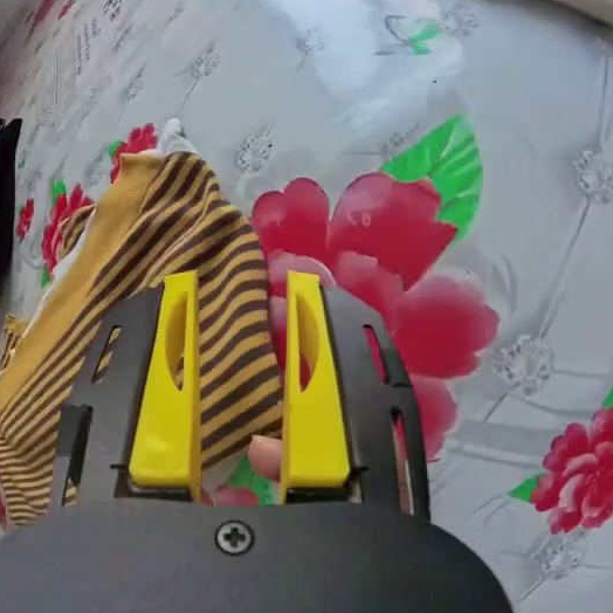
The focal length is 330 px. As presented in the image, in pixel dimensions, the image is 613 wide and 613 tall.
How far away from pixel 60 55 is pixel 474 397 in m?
1.032

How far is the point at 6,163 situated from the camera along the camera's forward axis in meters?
0.515

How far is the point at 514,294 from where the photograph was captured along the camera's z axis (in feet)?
0.656

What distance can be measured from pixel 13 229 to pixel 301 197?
691 millimetres

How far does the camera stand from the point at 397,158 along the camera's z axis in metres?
0.232

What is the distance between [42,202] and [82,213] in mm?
230

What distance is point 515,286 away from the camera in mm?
200

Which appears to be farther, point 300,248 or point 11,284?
point 11,284

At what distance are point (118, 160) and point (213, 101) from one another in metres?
0.166

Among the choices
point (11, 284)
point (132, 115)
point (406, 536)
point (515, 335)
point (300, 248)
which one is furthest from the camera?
point (11, 284)

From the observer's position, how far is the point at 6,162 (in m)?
0.515

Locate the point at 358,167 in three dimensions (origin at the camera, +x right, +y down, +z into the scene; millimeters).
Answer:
(44, -106, 243)

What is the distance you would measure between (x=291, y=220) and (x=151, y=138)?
23.6 centimetres

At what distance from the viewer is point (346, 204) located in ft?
0.807

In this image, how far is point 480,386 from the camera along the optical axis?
0.676 feet

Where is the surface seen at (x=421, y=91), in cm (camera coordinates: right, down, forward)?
(10.1, -16.4, 22.3)

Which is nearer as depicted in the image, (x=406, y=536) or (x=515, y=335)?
(x=406, y=536)

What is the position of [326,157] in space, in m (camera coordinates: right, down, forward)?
(0.021, -0.120, 0.253)

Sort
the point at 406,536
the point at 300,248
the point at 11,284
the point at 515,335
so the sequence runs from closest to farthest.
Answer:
the point at 406,536 → the point at 515,335 → the point at 300,248 → the point at 11,284

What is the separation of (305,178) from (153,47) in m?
0.365

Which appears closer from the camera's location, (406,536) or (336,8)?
(406,536)

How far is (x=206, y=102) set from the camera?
1.006ft

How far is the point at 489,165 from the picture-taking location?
0.676 feet
